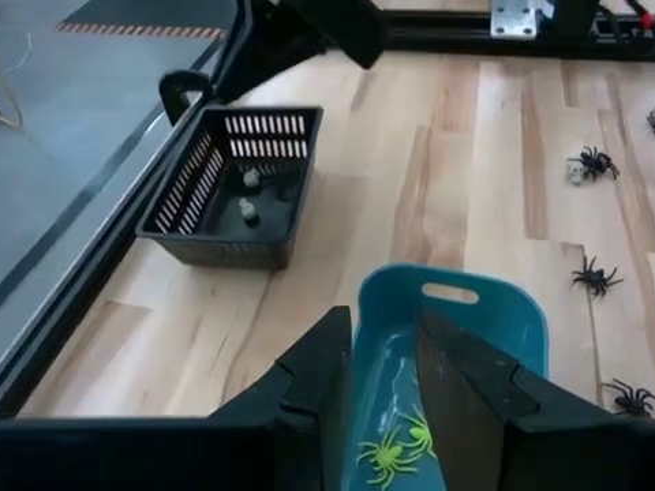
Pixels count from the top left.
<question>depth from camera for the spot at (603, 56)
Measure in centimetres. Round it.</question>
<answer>48 cm, roughly.</answer>
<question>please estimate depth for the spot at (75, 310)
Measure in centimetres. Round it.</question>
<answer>It's about 33 cm away.</answer>
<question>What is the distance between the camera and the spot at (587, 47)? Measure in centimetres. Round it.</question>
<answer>The depth is 47 cm.</answer>
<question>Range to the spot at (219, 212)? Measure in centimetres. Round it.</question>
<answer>That's 39 cm.</answer>
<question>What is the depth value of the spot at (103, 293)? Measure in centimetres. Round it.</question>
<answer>Roughly 35 cm from the viewpoint.</answer>
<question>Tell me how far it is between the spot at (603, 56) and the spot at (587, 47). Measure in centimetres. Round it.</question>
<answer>Estimated: 2 cm.</answer>
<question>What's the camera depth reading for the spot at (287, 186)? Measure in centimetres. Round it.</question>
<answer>Maybe 40 cm.</answer>
